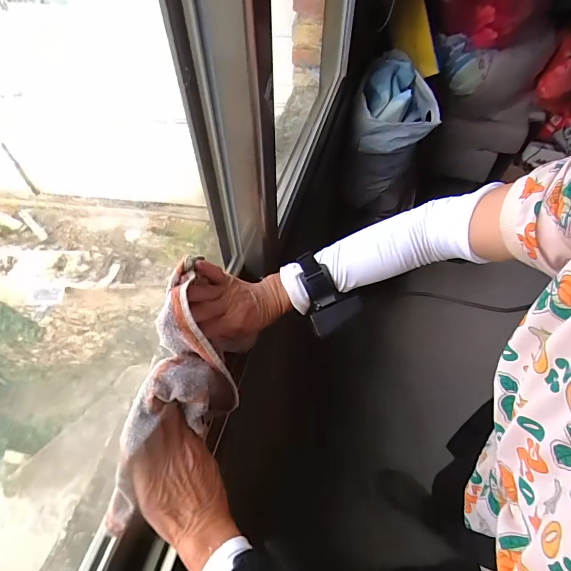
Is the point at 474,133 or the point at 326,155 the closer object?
the point at 326,155

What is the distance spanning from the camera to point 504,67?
1.401 m

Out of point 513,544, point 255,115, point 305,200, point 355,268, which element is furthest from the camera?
point 305,200

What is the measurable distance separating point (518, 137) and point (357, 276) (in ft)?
5.331

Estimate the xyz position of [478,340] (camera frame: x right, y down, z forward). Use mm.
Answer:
(564, 160, 1100)

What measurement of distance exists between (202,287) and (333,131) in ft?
2.625

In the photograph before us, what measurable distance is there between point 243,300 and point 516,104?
1672mm

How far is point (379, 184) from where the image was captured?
1.211m

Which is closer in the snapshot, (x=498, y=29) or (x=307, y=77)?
(x=307, y=77)

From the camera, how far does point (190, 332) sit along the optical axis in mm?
376

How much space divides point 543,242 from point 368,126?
31.44 inches

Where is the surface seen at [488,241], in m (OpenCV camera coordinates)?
(0.203, -0.044, 0.376)

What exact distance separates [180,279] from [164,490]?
204 millimetres

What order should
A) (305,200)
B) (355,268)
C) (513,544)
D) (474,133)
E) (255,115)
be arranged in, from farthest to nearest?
(474,133) → (305,200) → (355,268) → (255,115) → (513,544)

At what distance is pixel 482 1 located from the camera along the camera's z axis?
4.077ft

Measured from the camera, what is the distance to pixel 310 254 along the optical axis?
0.483 m

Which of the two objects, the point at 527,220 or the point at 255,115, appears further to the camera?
the point at 255,115

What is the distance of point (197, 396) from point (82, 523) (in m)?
0.273

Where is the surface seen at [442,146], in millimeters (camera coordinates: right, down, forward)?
(660, -585, 1585)

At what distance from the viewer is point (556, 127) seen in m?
1.620

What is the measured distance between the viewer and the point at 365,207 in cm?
127.5

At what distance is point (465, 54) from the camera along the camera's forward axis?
4.407ft

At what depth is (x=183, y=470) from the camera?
0.376 m
